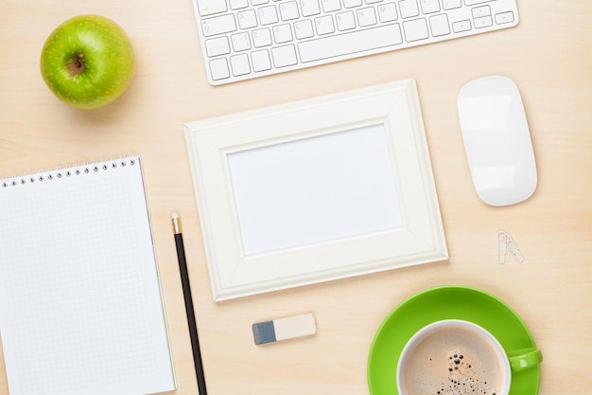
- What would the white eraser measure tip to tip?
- 5.6 centimetres
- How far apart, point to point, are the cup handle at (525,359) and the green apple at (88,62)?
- 44.5 centimetres
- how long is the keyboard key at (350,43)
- 9.0 centimetres
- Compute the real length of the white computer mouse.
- 11.2 centimetres
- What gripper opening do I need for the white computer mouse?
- 5.8 centimetres
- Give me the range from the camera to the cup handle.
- 86.6 centimetres
